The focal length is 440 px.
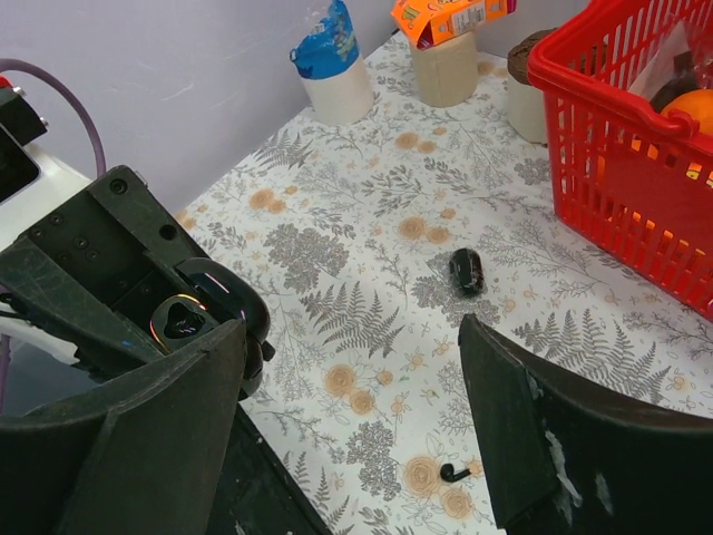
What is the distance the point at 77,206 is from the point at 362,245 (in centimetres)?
45.3

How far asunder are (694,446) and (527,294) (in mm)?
514

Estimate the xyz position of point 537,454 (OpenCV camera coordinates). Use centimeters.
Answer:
(3.5, 3.5, 8.5)

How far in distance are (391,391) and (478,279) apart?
0.172 metres

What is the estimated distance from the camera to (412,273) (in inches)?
23.32

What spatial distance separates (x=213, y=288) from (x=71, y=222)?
9.4cm

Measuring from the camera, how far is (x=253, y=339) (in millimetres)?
168

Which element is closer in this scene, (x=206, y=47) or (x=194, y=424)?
(x=194, y=424)

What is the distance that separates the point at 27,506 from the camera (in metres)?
0.055

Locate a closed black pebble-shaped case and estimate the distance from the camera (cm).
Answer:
(467, 271), 54.2 cm

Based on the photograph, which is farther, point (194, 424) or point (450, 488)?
point (450, 488)

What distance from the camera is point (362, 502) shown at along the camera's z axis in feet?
1.519

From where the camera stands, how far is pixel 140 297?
229 millimetres

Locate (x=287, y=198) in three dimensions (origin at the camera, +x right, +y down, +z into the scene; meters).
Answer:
(-0.116, -0.123, 0.736)

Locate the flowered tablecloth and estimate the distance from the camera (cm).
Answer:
(379, 440), 49.2 cm

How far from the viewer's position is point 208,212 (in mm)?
777

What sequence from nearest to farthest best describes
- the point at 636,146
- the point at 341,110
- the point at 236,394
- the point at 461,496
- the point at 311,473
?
1. the point at 236,394
2. the point at 636,146
3. the point at 461,496
4. the point at 311,473
5. the point at 341,110

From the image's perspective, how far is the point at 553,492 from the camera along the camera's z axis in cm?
7.8

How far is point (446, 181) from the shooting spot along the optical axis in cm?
65.9
